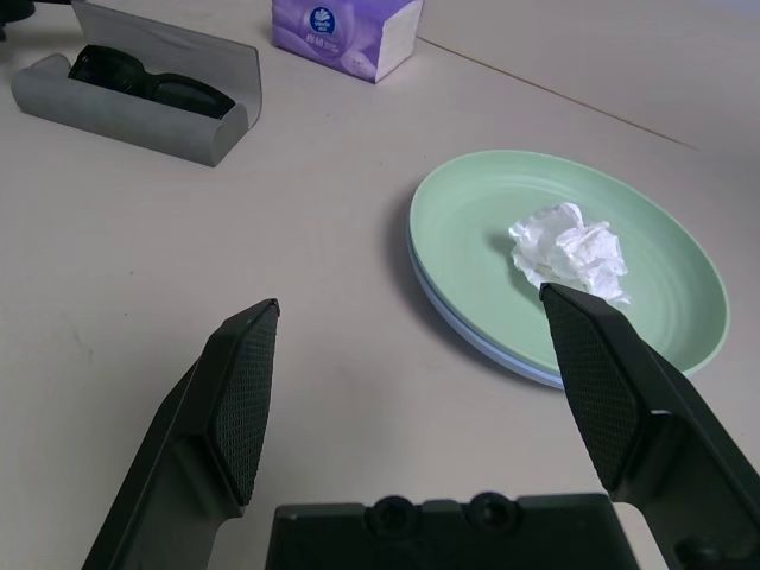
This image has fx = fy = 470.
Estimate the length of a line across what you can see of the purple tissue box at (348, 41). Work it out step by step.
Physical span: about 14.4 cm
Edges: (274, 41), (413, 41)
Span in pixels = 413 - 274 = 139 px
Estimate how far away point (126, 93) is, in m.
0.349
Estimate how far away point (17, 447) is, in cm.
19.6
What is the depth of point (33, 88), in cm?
32.9
